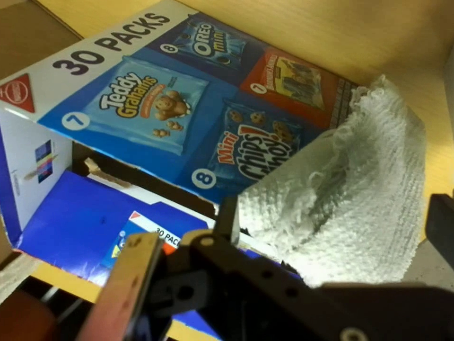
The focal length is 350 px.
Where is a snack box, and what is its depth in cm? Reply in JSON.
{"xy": [194, 104], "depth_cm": 24.0}
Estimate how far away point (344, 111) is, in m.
0.310
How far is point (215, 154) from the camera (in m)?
0.214
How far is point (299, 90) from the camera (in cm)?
30.7
